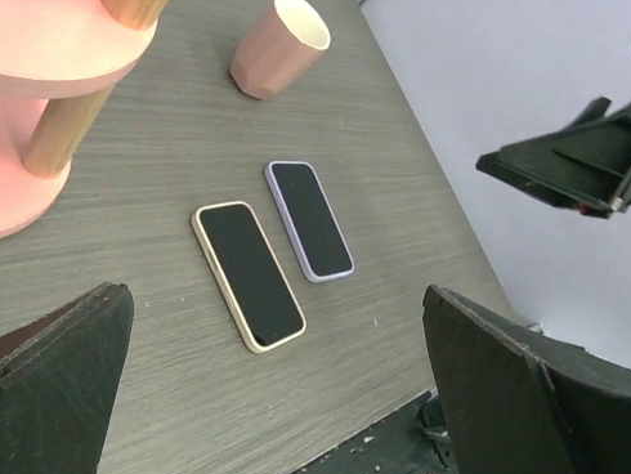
> Which has the larger depth value, pixel <102, 456> or pixel <202, 209>?
1) pixel <202, 209>
2) pixel <102, 456>
1
> Need depth of pixel <250, 116> from the camera.
1) 61 cm
2) 34 cm
1
> Distance from camera to pixel <535, 369>: does it exceed 4 cm?
1) No
2) Yes
2
> Work out how far pixel <263, 23> is from the camera's viewpoint.
1) 56 cm
2) 8 cm
3) 30 cm
4) 16 cm
1
> Which is closest to the camera between pixel <237, 294> and pixel <583, 383>?
1) pixel <583, 383>
2) pixel <237, 294>
1
> What is the distance between pixel <263, 23> and pixel <535, 369>, measured point to point?
1) 55 cm
2) 89 cm
1
> Compute the norm of the vector from pixel <202, 209> to pixel <102, 456>.
1) 34 cm
2) 23 cm
2
